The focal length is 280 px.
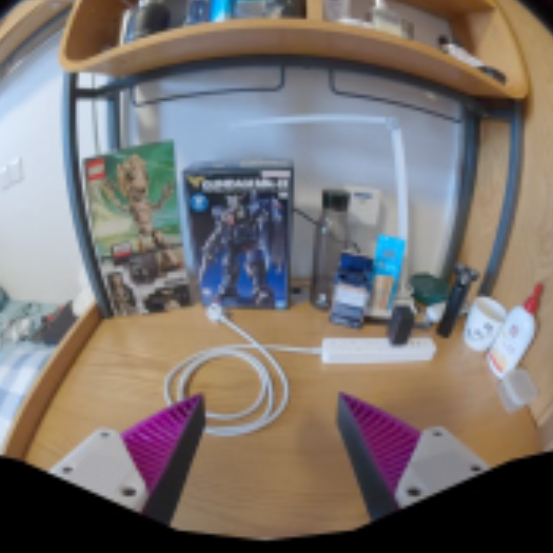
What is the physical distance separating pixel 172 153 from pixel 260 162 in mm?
172

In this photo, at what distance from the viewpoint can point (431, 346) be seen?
455mm

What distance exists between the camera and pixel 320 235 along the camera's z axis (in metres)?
0.523

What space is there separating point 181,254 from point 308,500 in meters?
0.496

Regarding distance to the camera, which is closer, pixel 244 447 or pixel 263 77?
pixel 244 447

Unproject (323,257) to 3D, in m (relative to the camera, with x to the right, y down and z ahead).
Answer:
(0.093, -0.038, 0.539)

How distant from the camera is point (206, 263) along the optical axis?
0.538 m

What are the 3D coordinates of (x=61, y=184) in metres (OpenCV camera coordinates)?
(-0.642, -0.289, 0.606)

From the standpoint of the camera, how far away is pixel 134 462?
73 mm

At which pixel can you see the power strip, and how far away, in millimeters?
[377,339], 472 millimeters

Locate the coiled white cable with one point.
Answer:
(238, 374)

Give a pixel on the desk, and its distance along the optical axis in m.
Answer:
[260,475], 0.285 m

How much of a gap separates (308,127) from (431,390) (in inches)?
23.14

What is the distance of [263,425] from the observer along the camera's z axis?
34.8 cm

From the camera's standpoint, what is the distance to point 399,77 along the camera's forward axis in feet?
1.226

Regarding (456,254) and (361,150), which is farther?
(456,254)

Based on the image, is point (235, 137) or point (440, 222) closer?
point (235, 137)

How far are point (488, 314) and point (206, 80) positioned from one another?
2.698 ft

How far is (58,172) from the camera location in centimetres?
58.6

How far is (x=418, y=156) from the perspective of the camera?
57.2 centimetres
